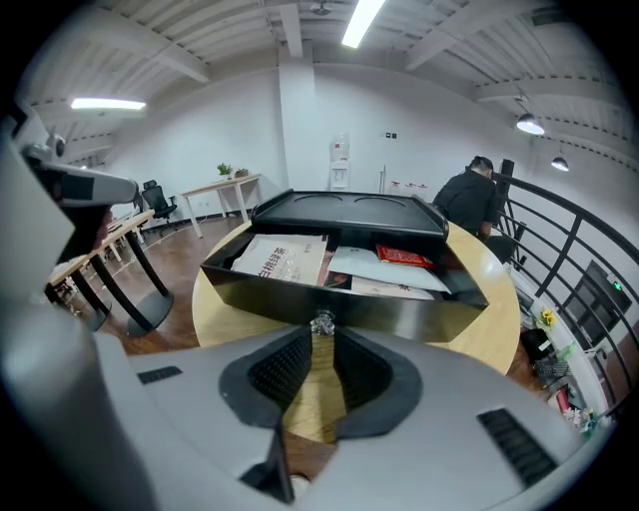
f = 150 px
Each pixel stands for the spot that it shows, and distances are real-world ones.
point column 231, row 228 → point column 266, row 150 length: 4.8ft
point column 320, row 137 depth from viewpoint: 7.0ft
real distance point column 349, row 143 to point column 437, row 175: 6.2ft
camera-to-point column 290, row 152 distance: 7.0ft
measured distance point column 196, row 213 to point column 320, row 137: 9.8ft
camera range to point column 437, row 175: 7.8ft
